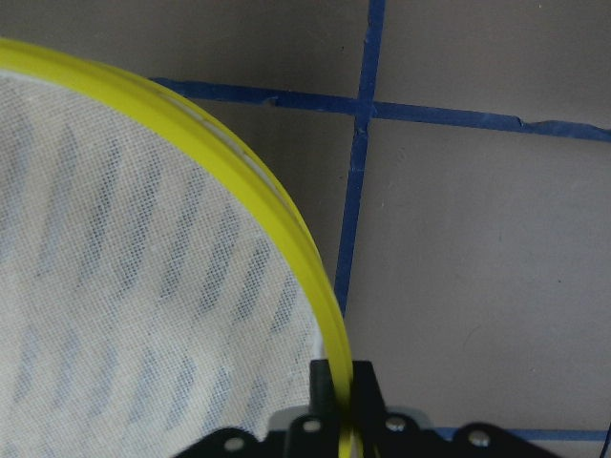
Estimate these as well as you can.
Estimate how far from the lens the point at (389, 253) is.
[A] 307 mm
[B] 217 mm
A
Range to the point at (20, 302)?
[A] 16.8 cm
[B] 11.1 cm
A
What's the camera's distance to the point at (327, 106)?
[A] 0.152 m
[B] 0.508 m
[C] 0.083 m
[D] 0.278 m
D
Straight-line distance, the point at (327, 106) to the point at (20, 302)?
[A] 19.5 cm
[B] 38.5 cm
A
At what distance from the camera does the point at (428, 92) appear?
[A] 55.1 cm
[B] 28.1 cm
B
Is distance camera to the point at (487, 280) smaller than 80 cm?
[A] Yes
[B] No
A
